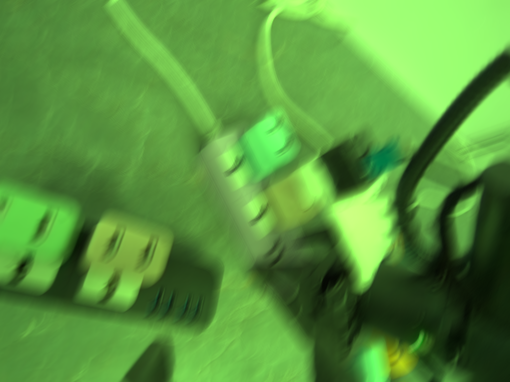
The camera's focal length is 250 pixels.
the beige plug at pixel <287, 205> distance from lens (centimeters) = 22
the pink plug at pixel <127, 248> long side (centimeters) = 4
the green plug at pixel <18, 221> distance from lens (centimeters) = 12
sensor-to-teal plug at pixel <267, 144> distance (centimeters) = 21
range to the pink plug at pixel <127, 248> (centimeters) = 14
